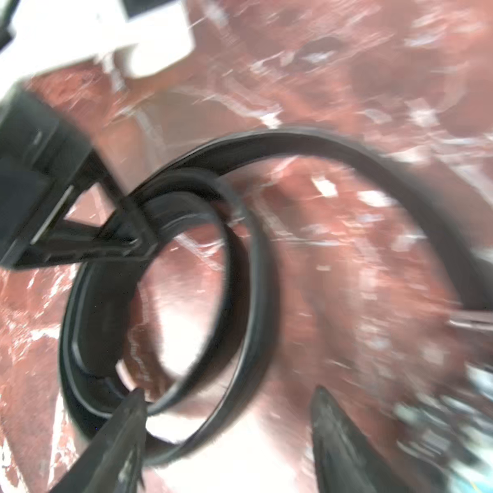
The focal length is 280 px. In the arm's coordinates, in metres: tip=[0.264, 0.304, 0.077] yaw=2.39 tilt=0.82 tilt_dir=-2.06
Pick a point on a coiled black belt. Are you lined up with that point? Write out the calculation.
Coiled black belt: pixel (174, 196)
Going straight down, the gripper lands at: (257, 378)
Offset right in the image ≈ -0.044 m
Offset up in the image ≈ 0.096 m
Image right, in the arm's axes = (cos(yaw), sin(yaw)) = (cos(2.39), sin(2.39)) = (-0.731, 0.683)
Image up, in the arm's axes = (-sin(yaw), cos(yaw)) = (-0.683, -0.731)
Move = offset right * image right + offset up * image up = -0.044 * (-0.731, 0.683) + 0.096 * (-0.683, -0.731) = (-0.033, -0.100) m
Target = tip + move = (0.264, 0.304) + (-0.033, -0.100) = (0.231, 0.204) m
Distance to move = sqrt((-0.033)^2 + (-0.100)^2) = 0.105 m
Lined up (within 0.02 m)? 0.105 >= 0.02, so no
